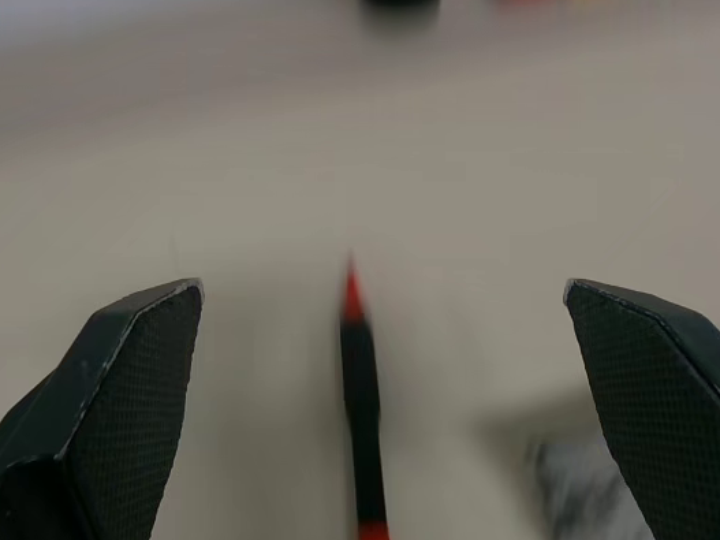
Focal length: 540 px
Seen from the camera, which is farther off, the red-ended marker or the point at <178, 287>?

The red-ended marker

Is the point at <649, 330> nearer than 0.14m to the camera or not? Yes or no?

Yes

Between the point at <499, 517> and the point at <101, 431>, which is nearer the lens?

The point at <101, 431>

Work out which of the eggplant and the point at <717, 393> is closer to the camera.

No eggplant in view, so I can't say.

